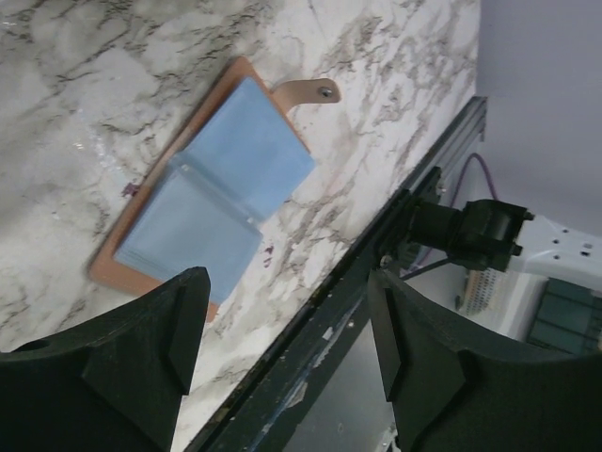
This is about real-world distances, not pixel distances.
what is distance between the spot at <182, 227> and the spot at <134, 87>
8.3 centimeters

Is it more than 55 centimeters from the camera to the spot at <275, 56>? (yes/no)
no

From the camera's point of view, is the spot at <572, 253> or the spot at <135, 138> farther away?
the spot at <572, 253>

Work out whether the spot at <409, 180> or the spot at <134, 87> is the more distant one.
the spot at <409, 180>

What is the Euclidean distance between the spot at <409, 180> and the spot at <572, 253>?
21.2 centimeters

